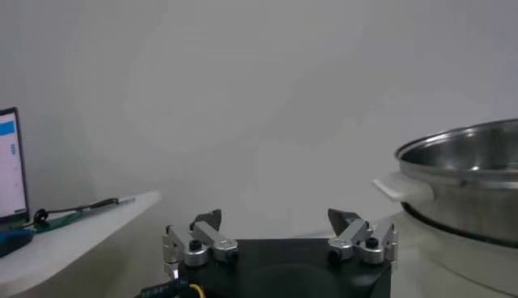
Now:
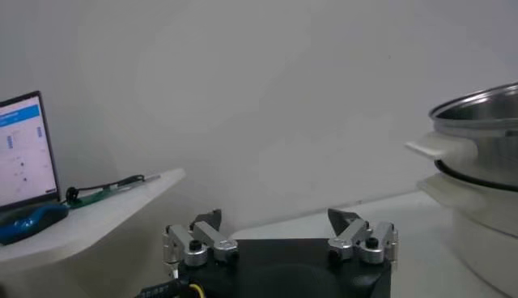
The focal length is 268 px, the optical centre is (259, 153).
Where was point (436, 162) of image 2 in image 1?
[402, 200]
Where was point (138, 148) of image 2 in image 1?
[117, 168]
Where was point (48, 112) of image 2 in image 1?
[25, 128]
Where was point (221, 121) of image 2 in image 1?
[201, 145]
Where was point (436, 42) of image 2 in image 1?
[409, 80]
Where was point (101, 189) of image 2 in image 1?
[73, 212]
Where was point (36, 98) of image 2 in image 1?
[13, 114]
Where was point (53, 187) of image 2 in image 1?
[23, 207]
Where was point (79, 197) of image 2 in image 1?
[48, 220]
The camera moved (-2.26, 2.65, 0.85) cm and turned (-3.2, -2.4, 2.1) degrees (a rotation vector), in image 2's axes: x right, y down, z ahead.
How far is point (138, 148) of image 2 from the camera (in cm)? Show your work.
In image 1: (117, 168)
Lens distortion: small
Without the rotation = (117, 168) rotated by (3.2, 2.4, -2.1) degrees = (132, 158)
Shift in y = 158 − 148 = 10 px
Pixels from centre = 158 − 153 = 5 px
Depth = (focal length × move down − pixels from centre × move ahead) / shift = (268 × 2.65 − 5 × 0.85) / 10 = (710.2 − 4.25) / 10 = 705.95 / 10 = 70.6 cm
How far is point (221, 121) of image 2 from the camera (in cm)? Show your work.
In image 1: (201, 145)
Lens distortion: small
Without the rotation = (201, 145) rotated by (3.2, 2.4, -2.1) degrees = (212, 132)
Shift in y = 132 − 121 = 11 px
Pixels from centre = 132 − 153 = -21 px
Depth = (focal length × move down − pixels from centre × move ahead) / shift = (268 × 2.65 − (-21) × 0.85) / 11 = (710.2 − (-17.85)) / 11 = 728.05 / 11 = 66.2 cm
